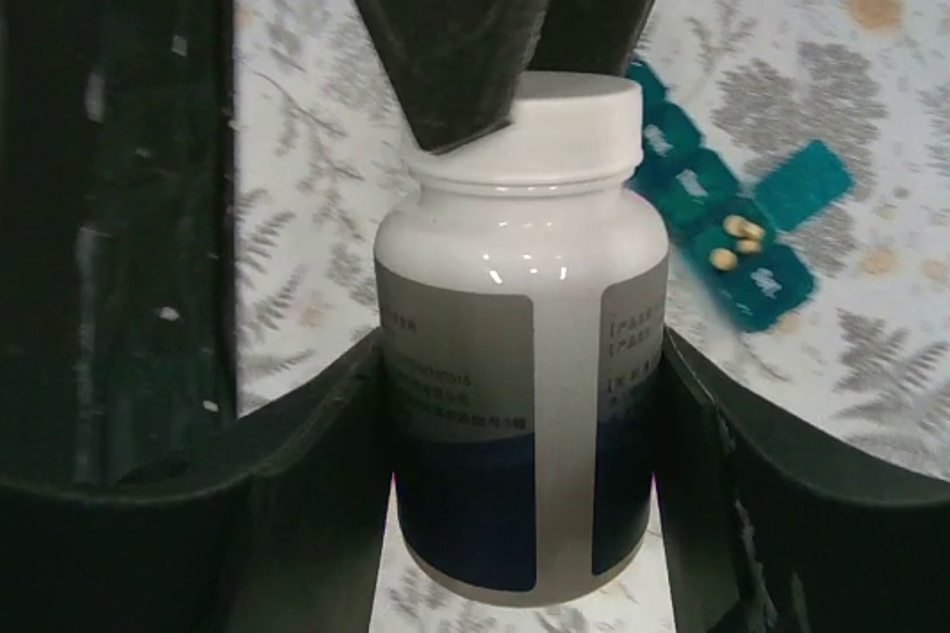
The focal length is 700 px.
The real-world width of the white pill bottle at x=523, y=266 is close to 4.6 cm.
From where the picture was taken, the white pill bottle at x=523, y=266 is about 9.9 cm away.
